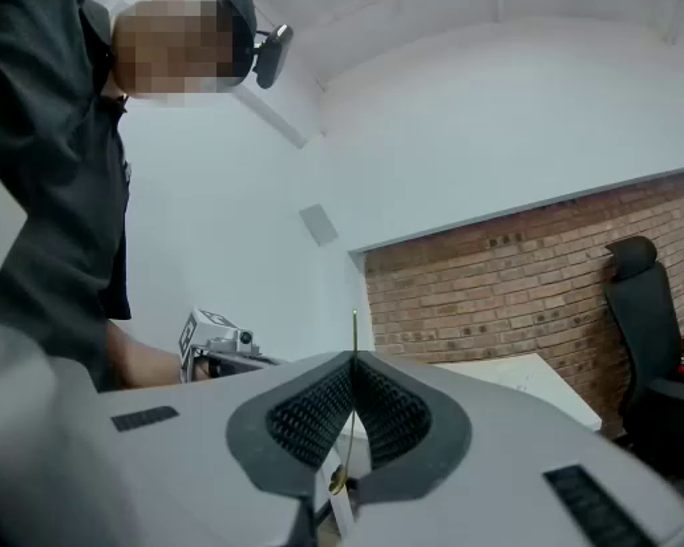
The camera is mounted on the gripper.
Prompt: Depth estimate for the spot at pixel column 450, row 104, please. Roughly is fine. Use a full sentence.
Response: By my estimate, the spot at pixel column 450, row 104 is 90cm from the camera.

Prompt: Estimate the distance from the camera to the spot at pixel column 500, row 328. Roughly is fine. Use a full sentence.
Response: From the viewpoint of this photo, the spot at pixel column 500, row 328 is 80cm away.

Prompt: The spot at pixel column 373, row 394 and the spot at pixel column 490, row 371: which is further from the camera? Use a full sentence.
Response: Of the spot at pixel column 373, row 394 and the spot at pixel column 490, row 371, the one sitting further away is the spot at pixel column 490, row 371.

Prompt: Distance of the spot at pixel column 303, row 120 from the lens? Roughly is fine. Use a full sentence.
Response: The spot at pixel column 303, row 120 has a depth from the camera of 121cm.

Prompt: What's the camera's distance to the spot at pixel column 436, row 159? Roughly is fine. Use a full sentence.
Response: The camera is separated from the spot at pixel column 436, row 159 by 92cm.

Prompt: Tell me the distance from the camera to the spot at pixel column 450, row 266. Roughly is fine. Use a full sentence.
Response: The camera sees the spot at pixel column 450, row 266 at a depth of 97cm.

